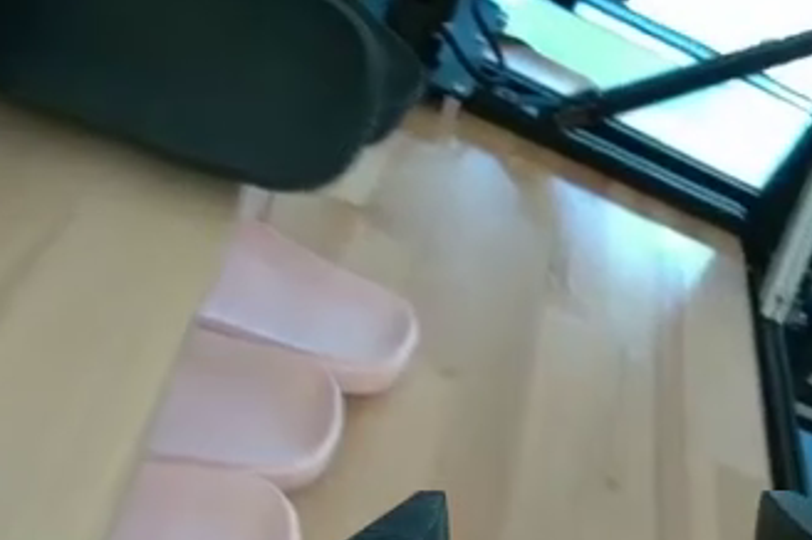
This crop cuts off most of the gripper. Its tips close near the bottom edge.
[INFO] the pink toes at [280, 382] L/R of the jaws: left
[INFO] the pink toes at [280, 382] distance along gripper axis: 11.8 inches
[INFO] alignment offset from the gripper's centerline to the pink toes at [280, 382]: left by 5.2 inches / down by 3.3 inches
